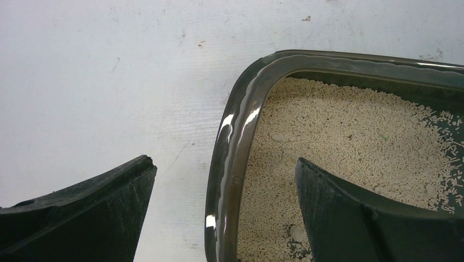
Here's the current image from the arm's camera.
[request] is the gripper right of the litter box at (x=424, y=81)
1. No
2. Yes
[reply] 1
[request] How far does the arm still need to advance before the fingertips are even with the litter box?
1. 1.4 inches
2. 2.9 inches
[reply] 2
